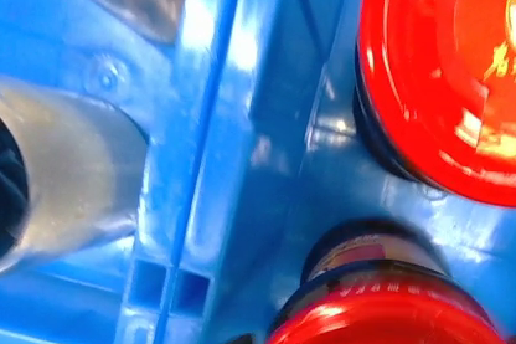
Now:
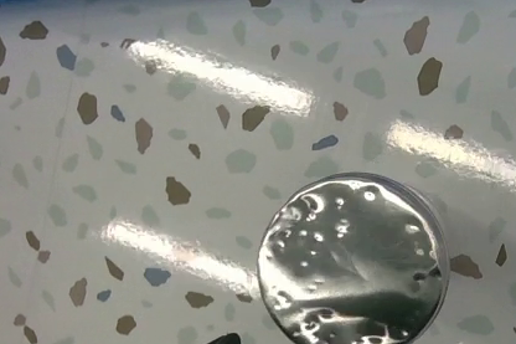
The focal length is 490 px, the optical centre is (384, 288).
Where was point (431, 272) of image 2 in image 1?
moved
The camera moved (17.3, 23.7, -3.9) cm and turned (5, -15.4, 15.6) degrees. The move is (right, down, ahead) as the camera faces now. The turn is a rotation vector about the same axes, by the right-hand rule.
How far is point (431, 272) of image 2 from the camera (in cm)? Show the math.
Match in image 1: it moved, so can't triangulate
Depth by eye ≈ 14.0 cm
